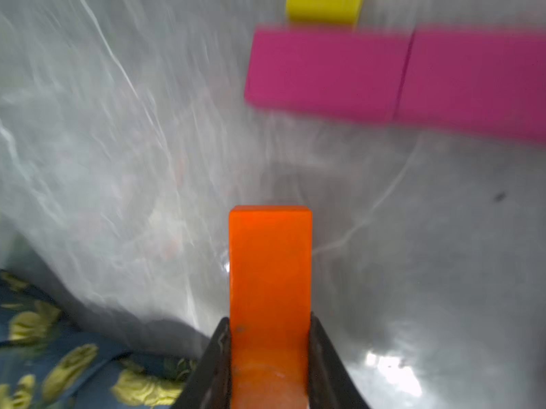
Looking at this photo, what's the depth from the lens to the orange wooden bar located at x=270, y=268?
About 0.077 m from the camera.
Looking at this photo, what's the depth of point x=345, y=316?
About 0.107 m from the camera.
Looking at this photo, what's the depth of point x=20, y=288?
About 0.139 m from the camera.
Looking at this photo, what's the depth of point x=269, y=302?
About 0.077 m from the camera.
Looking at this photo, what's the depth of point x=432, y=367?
About 0.101 m from the camera.
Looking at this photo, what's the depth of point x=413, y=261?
About 0.100 m from the camera.
